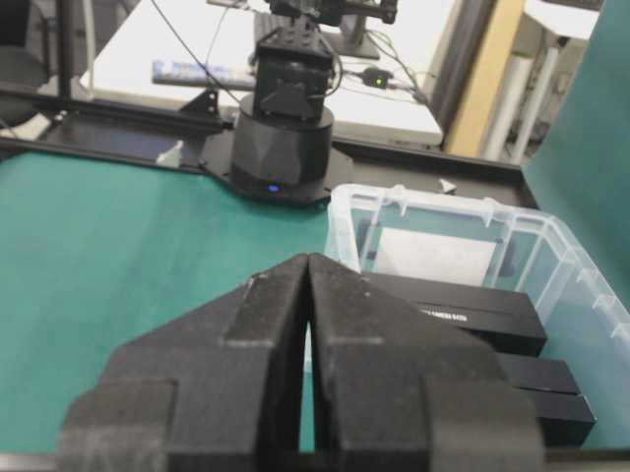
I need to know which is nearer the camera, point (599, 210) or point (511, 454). Point (511, 454)
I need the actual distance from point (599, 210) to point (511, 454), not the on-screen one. 25.6 inches
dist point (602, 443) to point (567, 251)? 5.4 inches
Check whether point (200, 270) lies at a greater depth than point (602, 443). Yep
